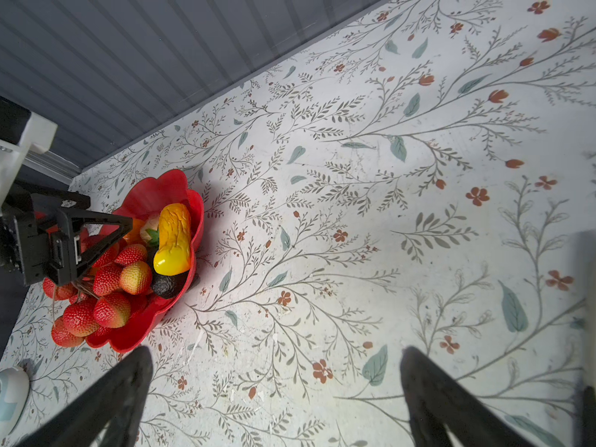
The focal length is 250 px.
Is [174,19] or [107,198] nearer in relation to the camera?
[174,19]

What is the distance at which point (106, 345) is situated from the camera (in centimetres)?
37.7

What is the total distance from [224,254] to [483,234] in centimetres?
28.5

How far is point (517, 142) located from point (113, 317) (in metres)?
0.457

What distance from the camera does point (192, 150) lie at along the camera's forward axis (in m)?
0.467

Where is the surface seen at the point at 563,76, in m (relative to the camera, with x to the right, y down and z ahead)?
(0.240, -0.126, 0.248)

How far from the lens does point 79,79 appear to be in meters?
0.487

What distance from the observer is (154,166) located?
50.7cm

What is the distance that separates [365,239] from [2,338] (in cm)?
84.7

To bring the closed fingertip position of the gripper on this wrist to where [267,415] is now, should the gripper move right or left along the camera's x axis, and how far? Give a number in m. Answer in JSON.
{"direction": "left", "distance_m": 0.022}

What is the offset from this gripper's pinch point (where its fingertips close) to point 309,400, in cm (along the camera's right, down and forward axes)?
(1.9, 10.6, 14.3)

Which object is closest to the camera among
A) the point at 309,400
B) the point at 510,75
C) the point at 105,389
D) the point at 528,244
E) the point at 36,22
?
the point at 105,389

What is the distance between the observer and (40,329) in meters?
0.476

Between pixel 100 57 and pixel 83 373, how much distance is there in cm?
53.7

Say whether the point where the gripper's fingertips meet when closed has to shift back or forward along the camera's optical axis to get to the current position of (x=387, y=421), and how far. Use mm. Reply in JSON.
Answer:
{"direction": "forward", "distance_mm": 116}

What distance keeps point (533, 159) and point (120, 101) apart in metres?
0.719

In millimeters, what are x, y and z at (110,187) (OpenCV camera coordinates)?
(-446, -80, 561)

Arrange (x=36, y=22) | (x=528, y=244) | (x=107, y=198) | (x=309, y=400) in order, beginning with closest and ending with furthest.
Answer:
(x=528, y=244), (x=309, y=400), (x=36, y=22), (x=107, y=198)

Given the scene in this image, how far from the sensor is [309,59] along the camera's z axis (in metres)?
0.412

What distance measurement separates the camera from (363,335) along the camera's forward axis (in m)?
0.240

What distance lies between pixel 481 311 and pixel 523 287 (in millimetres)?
33

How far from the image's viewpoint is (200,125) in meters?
0.485

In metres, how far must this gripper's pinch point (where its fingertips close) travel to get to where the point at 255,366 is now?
0.203

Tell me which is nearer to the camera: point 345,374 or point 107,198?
point 345,374

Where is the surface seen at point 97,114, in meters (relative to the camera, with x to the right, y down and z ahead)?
(-0.488, -0.248, 0.566)

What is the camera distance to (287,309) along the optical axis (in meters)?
0.278
